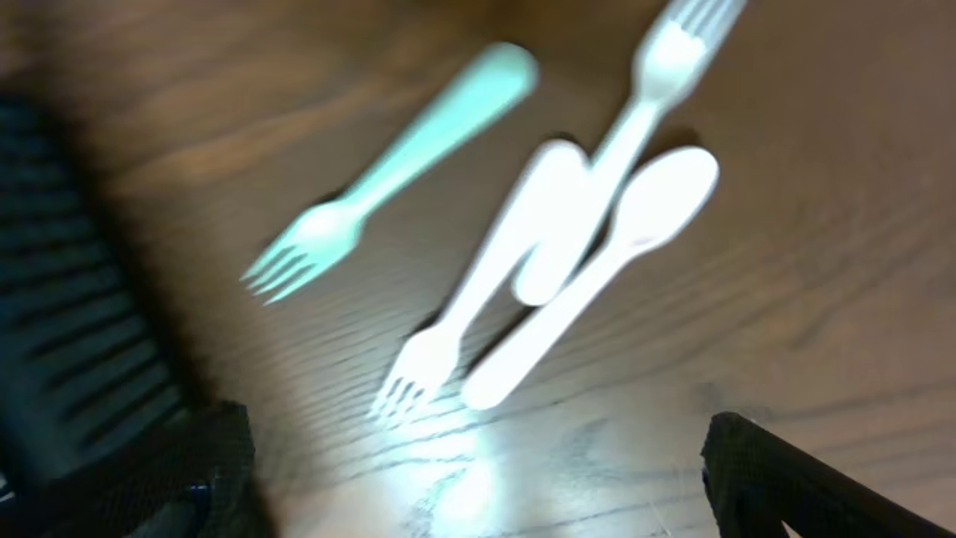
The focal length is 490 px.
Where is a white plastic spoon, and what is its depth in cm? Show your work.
Pixel: (665, 195)
Endpoints: (463, 396), (707, 152)
Size in the image = sqrt((707 - 463)^2 + (396 - 152)^2) = 345 px
Actual size: about 16.5 cm
Distance from the camera = focal length * actual size / size in the image = 490 * 16.5 / 345 = 23.4 cm
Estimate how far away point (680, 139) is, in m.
0.222
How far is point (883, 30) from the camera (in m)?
0.210
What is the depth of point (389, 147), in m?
0.224
